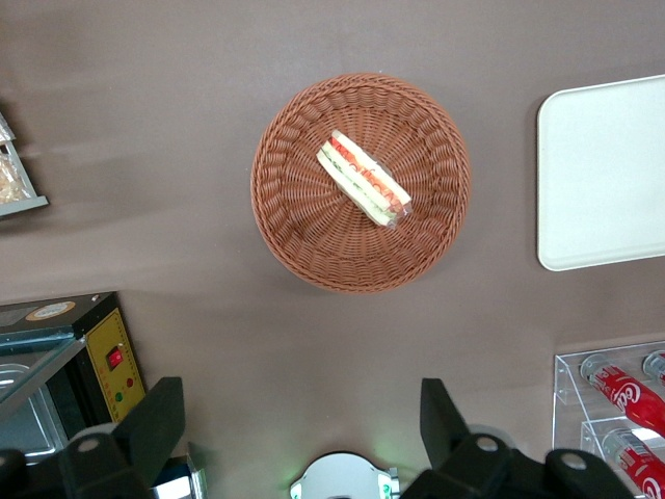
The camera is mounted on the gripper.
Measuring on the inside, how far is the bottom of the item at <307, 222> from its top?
about 1.9 in
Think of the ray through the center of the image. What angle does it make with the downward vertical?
about 16 deg
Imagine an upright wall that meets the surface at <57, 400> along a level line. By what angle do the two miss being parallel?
about 78 deg
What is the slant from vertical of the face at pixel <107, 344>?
about 2 deg
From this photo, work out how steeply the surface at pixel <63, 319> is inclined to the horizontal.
about 89 deg
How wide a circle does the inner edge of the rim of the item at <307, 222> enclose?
about 10.8 in
